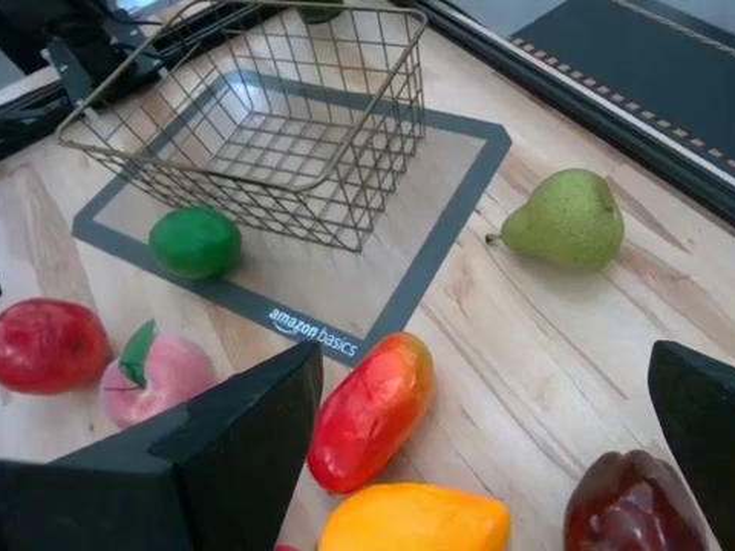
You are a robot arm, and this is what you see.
If this photo were printed on thin paper and viewed from the front, which side would the matte green pear be on, right or left? Right.
In a horizontally flipped copy of this photo, which side would the matte green pear be on compared with the red mango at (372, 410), right or left? Left.
Which side of the red fruit at (46, 345) would you tap to send it away from the middle of the picture, left or right? Right.
Suppose the image is rotated so its right edge becomes the top edge. Would the red fruit at (46, 345) be above or below the red mango? Below.
